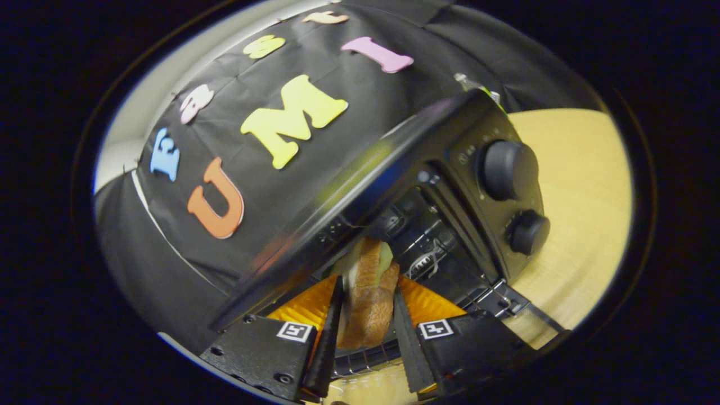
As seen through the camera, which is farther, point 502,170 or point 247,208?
point 247,208

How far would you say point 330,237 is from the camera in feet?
0.223

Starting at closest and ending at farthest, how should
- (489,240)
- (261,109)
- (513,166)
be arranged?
(513,166), (489,240), (261,109)

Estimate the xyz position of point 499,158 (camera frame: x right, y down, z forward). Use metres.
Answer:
(0.063, -0.027, 0.066)

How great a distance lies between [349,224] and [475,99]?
91mm

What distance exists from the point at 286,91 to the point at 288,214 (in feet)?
1.766

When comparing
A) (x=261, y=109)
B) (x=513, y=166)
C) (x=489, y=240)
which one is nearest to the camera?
(x=513, y=166)

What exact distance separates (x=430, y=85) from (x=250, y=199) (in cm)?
80.5

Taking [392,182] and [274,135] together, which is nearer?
[392,182]

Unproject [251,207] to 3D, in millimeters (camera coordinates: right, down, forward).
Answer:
(-402, -8, 564)

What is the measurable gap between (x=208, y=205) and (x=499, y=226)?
0.867 m

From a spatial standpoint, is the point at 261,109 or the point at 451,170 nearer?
the point at 451,170

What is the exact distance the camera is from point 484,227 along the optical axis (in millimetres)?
83

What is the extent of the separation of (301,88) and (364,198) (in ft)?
2.357

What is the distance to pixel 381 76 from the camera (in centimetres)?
47.7

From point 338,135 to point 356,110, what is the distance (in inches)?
4.62

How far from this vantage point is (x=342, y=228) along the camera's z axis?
0.068 m

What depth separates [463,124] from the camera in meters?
0.063

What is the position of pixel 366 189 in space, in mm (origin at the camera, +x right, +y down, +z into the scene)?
(1, -8, 65)

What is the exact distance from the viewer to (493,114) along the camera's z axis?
64mm

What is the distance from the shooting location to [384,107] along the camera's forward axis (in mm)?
508

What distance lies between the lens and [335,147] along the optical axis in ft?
1.766

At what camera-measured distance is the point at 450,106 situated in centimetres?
6.3
